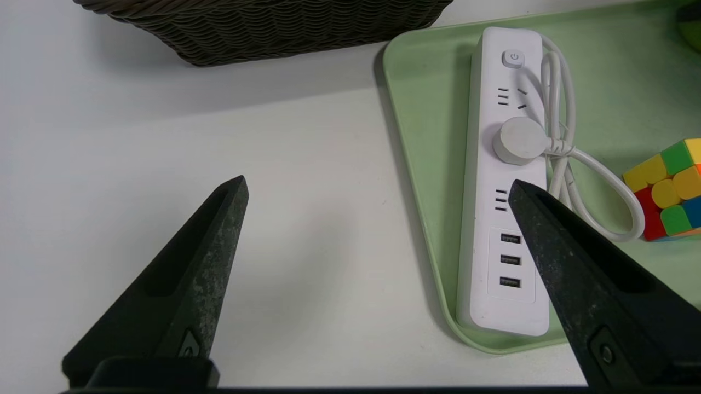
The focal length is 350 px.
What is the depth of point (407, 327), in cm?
24.0
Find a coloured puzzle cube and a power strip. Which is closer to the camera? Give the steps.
Coloured puzzle cube: pixel (663, 181), depth ~ 23.8 cm
Power strip: pixel (502, 294), depth ~ 21.5 cm
Comparison: 21.5 < 23.8
Closer to the camera: power strip
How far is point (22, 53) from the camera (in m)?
0.330
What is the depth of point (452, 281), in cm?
24.7
